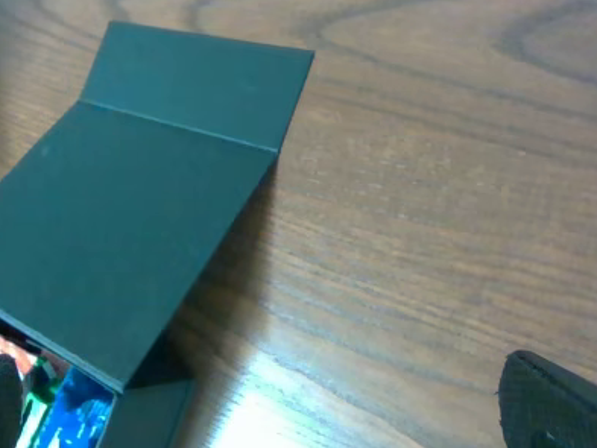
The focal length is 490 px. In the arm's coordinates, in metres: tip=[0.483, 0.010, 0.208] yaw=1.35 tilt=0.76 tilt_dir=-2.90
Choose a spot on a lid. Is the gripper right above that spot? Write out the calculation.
Lid: at (78, 252)
Where the gripper would land: (398, 353)
Error right in the picture ≈ -0.198 m
Error up in the picture ≈ 0.061 m
Picture right, in the arm's axes = (cos(yaw), sin(yaw)) = (cos(1.35), sin(1.35)) = (0.219, 0.976)
Picture up, in the arm's axes = (-sin(yaw), cos(yaw)) = (-0.976, 0.219)
Move = error right × picture right + error up × picture up = -0.198 × (0.219, 0.976) + 0.061 × (-0.976, 0.219) = (-0.103, -0.180) m
Target = tip + move = (0.483, 0.010) + (-0.103, -0.180) = (0.380, -0.170) m
Distance to move = √((-0.103)² + (-0.180)²) = 0.207 m
Lined up (within 0.02 m)? 0.207 ≥ 0.02, so no
